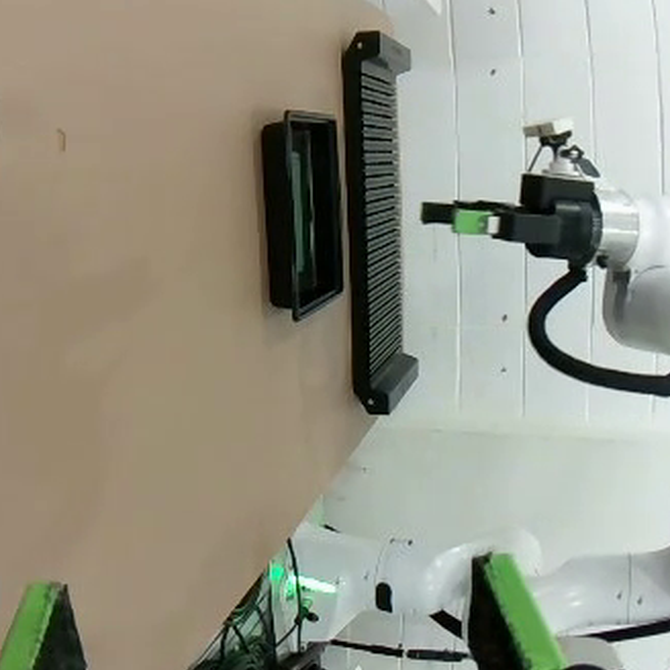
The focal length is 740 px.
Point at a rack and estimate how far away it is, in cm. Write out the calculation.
Position in the image: (372, 227)
Edge pixels: (374, 31), (385, 413)
Span in the image = sqrt((385 - 374)^2 + (413 - 31)^2) = 382 px
Physical span: about 47.5 cm
Distance from the camera = focal length * physical span / span in the image = 740 * 47.5 / 382 = 92.0 cm
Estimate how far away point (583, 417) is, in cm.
200.0
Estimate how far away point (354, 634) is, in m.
2.34
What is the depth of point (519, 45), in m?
1.86
